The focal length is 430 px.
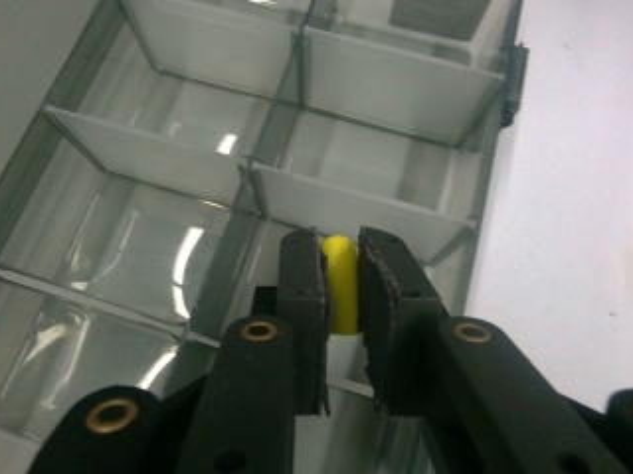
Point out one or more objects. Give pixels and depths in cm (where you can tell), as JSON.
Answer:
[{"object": "clear grey plastic compartment box", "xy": [179, 168]}, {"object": "small yellow foam earplug", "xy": [337, 279], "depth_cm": 9.1}]

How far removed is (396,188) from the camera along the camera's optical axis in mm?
163

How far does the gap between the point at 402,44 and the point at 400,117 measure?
0.043 m

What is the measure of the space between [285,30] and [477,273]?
4.06 inches

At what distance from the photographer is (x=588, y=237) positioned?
0.161 meters

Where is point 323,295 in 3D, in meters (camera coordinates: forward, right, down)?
(0.077, 0.001, 0.010)

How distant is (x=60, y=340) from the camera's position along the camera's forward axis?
143 mm

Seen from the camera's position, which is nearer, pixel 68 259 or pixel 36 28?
pixel 68 259

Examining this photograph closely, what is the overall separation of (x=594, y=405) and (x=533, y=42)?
14.6 centimetres

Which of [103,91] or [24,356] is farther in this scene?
[103,91]

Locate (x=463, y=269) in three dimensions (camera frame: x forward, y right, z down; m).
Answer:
(0.115, 0.039, 0.009)

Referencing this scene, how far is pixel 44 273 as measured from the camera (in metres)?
0.148

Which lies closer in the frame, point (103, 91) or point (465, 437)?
point (465, 437)

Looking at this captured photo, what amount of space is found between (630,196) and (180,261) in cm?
17.0

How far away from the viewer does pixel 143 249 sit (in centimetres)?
15.3

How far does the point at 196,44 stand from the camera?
0.153 meters

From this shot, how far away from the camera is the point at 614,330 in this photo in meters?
0.152

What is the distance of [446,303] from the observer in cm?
14.7
